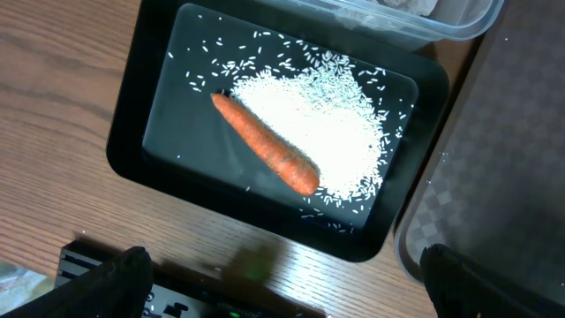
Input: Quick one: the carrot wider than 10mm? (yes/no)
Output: Yes.
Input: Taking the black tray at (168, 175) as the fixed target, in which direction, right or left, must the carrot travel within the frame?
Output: Left.
